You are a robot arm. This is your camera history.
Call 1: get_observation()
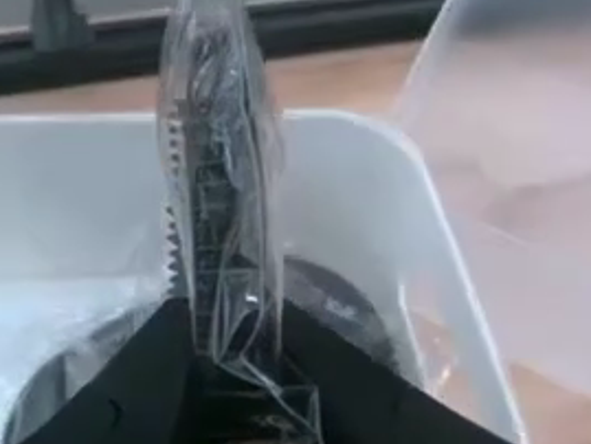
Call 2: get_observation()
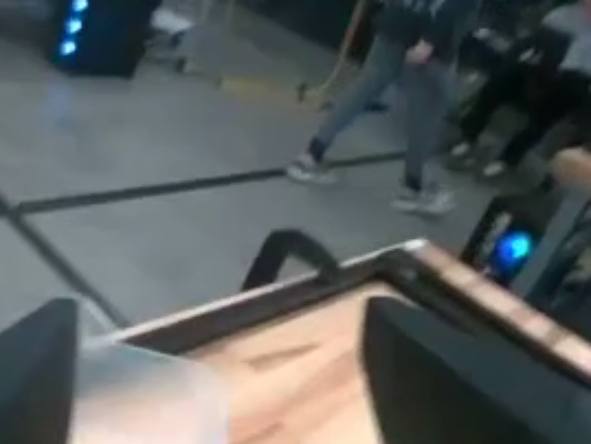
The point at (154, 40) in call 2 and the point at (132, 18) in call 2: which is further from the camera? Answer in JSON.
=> {"answer": "point at (154, 40) in call 2"}
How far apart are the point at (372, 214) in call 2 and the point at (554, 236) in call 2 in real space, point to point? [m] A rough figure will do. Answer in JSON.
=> {"answer_m": 1.51}
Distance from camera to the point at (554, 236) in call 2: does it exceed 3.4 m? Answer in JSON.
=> {"answer": false}
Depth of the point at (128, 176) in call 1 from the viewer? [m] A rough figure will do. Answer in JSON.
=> {"answer_m": 0.20}
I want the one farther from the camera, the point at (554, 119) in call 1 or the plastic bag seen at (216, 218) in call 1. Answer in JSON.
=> {"answer": "point at (554, 119) in call 1"}
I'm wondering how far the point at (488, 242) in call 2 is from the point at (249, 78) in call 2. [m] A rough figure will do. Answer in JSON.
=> {"answer_m": 2.58}
